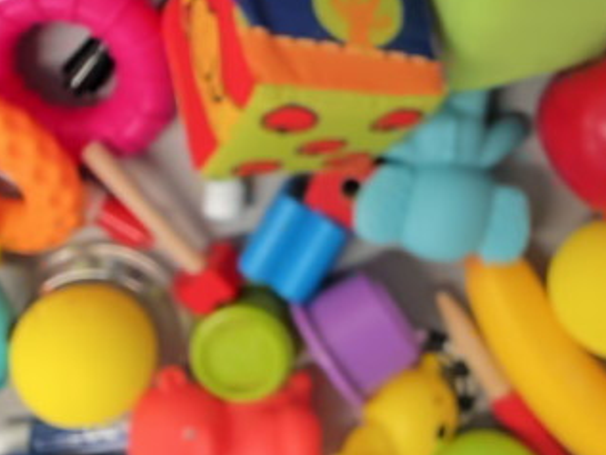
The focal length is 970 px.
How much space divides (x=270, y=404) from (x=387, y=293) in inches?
3.10

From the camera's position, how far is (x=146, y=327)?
0.439 m

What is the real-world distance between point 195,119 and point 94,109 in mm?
81

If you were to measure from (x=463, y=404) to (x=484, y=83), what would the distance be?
165 mm

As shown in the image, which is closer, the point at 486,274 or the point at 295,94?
the point at 295,94

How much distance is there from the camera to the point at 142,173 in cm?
45.4

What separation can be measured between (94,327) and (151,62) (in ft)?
0.381

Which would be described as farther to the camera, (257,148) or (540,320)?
(540,320)

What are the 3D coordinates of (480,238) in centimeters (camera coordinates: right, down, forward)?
(7.6, 0.4, 40.9)

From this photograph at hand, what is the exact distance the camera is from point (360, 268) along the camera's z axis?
0.454 m

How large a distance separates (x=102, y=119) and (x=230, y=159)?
0.310 ft

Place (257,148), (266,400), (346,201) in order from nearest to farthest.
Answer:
(257,148)
(346,201)
(266,400)

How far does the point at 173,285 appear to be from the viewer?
453 millimetres

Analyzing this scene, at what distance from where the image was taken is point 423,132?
0.399m

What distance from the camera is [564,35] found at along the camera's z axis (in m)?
0.362

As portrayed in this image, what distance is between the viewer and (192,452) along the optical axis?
16.93 inches

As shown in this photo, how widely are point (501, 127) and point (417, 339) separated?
3.90 inches

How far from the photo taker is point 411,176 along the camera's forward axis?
0.403m

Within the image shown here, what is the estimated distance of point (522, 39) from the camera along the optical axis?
35.7 cm

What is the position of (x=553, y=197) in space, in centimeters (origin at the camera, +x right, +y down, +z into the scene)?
(11.3, -1.3, 43.5)

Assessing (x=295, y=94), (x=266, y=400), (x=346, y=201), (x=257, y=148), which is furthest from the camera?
(x=266, y=400)

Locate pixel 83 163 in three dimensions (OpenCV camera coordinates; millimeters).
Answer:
(-98, -29, 437)

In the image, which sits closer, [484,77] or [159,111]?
[484,77]
